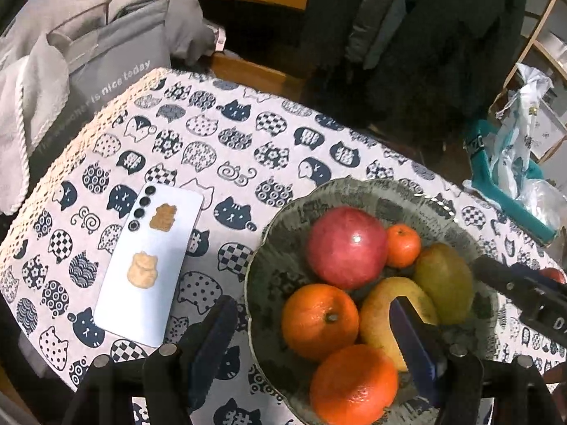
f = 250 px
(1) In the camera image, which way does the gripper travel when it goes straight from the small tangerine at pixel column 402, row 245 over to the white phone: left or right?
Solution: left
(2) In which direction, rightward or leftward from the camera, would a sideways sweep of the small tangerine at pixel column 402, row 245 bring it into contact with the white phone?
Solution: leftward
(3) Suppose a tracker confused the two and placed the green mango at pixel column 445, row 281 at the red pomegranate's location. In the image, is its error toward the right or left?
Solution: left
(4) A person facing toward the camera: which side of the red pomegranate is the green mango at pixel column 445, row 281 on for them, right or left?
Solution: left
